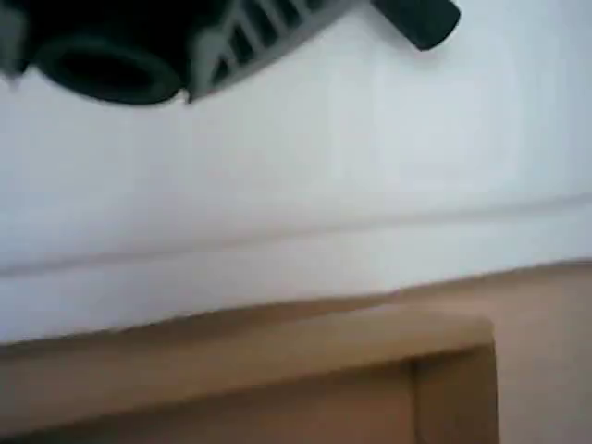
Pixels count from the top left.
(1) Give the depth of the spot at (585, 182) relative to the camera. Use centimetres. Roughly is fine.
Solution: Roughly 21 centimetres.
